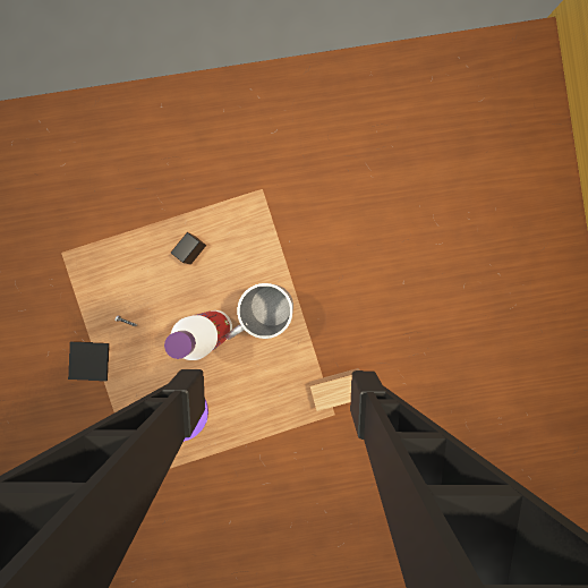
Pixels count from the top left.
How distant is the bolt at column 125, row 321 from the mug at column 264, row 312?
About 21.9 cm.
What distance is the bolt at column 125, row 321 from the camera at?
About 45.9 cm.
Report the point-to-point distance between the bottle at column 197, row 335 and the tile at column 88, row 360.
About 25.1 cm.
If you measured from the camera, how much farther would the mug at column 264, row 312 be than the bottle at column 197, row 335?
About 11.7 cm.
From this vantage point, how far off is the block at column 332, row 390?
About 44.2 cm.
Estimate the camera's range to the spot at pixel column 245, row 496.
About 47.0 cm.
